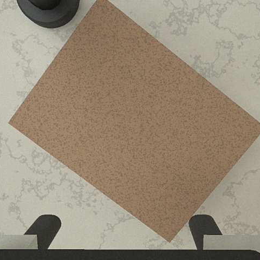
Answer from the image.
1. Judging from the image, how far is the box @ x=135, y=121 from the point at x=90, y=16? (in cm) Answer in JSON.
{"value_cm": 13.5}
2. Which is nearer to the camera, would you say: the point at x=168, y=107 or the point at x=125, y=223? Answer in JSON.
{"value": "point at x=168, y=107"}
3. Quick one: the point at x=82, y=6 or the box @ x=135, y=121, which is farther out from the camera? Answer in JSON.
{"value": "point at x=82, y=6"}
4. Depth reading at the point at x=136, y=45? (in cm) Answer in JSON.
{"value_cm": 29.7}
